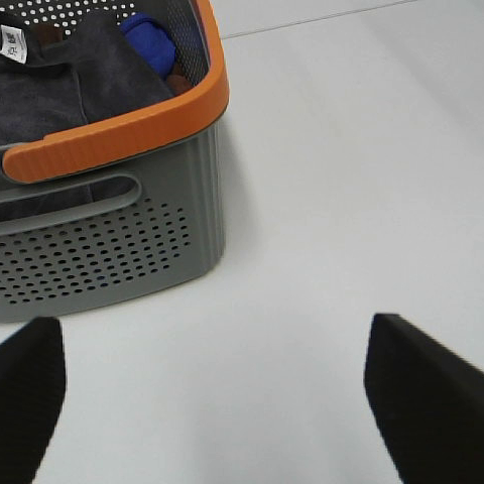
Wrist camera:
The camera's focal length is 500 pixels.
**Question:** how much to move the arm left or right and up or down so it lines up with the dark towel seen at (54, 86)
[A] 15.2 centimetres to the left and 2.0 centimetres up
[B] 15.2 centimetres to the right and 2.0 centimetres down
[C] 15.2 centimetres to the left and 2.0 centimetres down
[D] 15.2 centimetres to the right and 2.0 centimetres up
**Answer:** A

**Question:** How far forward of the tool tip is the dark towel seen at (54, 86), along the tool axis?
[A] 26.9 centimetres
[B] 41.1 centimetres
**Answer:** B

